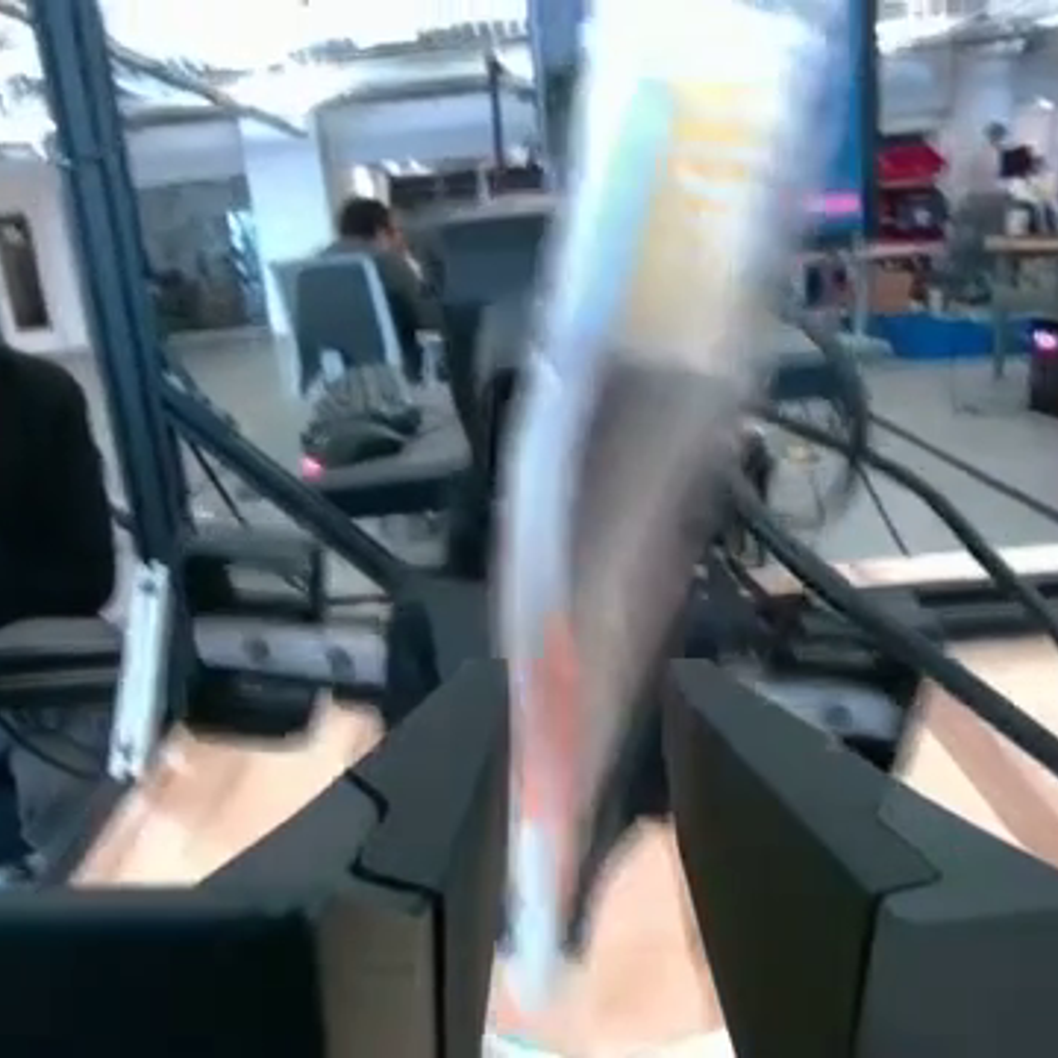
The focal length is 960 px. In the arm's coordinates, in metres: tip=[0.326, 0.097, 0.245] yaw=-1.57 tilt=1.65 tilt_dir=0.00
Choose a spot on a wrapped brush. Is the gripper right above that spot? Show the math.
Wrapped brush: at (630, 412)
Spot straight below the gripper: (589, 694)
Error right in the picture ≈ 0.007 m
Error up in the picture ≈ 0.002 m
Picture right, in the arm's axes = (cos(yaw), sin(yaw)) = (cos(-1.57), sin(-1.57)) = (0.001, -1.000)
Picture up, in the arm's axes = (-sin(yaw), cos(yaw)) = (1.000, 0.001)
Move = error right · picture right + error up · picture up = 0.007 · (0.001, -1.000) + 0.002 · (1.000, 0.001) = (0.002, -0.007) m
Goal = tip + move = (0.326, 0.097) + (0.002, -0.007) = (0.328, 0.090) m
Distance to move = √(0.002² + (-0.007)²) = 0.007 m
Lined up (within 0.02 m)? 0.007 < 0.02, so yes
